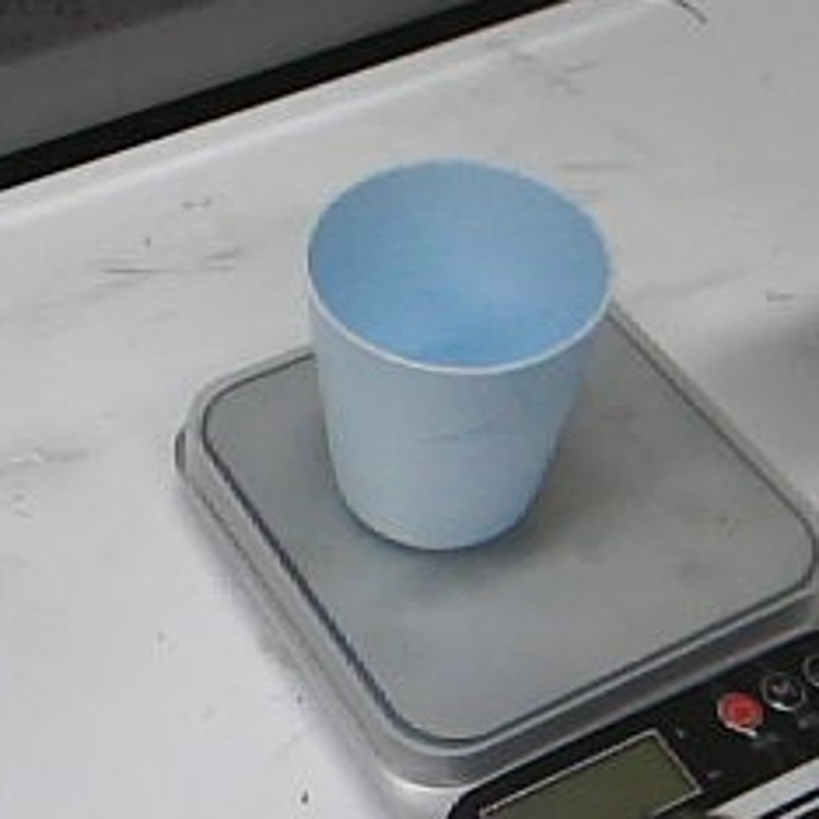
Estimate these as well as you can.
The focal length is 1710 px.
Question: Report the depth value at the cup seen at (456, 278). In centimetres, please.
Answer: 45.3 cm.

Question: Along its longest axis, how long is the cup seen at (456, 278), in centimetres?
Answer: About 10.0 cm.

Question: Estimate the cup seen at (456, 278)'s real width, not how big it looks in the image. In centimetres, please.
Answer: 6.5 cm, roughly.

